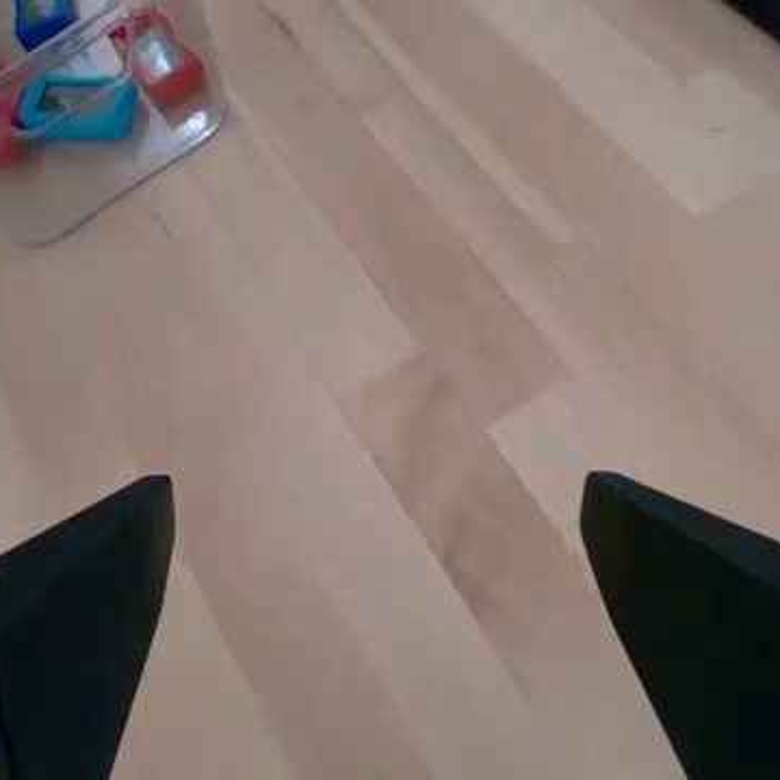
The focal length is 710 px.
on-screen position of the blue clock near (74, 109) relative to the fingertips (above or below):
above
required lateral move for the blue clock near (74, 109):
left
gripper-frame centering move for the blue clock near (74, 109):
15 cm to the left and 6 cm up
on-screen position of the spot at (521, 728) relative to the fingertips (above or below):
below
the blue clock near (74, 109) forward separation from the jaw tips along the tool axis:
34 cm
